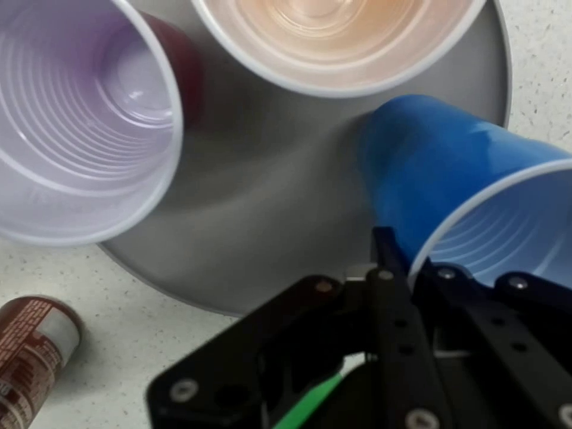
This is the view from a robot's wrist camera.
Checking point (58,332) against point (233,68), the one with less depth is point (233,68).
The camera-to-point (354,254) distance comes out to 29.1 centimetres.
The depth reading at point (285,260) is 29.4 centimetres.
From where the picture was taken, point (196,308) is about 31.5 centimetres away.
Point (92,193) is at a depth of 18.3 centimetres.
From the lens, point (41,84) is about 20.1 centimetres away.
